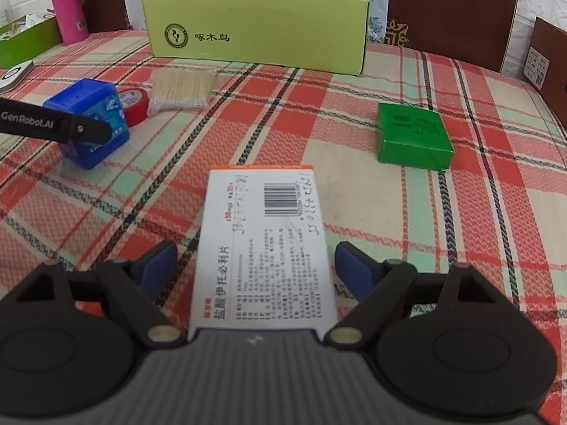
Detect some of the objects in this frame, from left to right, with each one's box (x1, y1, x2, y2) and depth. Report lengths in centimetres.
red tape roll: [118, 88, 149, 127]; 27.8 cm
green small box: [377, 103, 454, 170]; 21.8 cm

